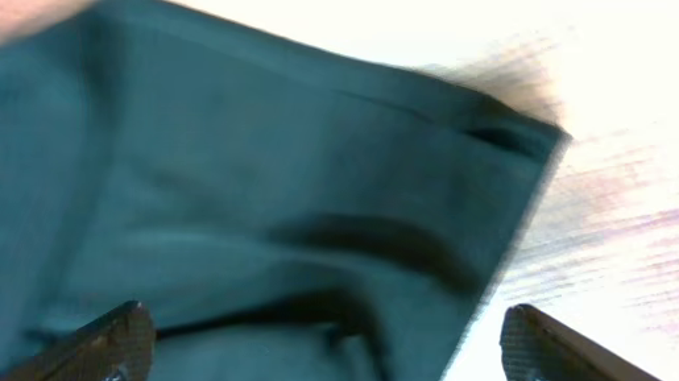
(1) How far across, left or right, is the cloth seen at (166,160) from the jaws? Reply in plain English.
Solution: About 3.3 in left, I think.
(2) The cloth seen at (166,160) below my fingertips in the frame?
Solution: No.
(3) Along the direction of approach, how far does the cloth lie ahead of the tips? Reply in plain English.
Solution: Close to 5.3 in.
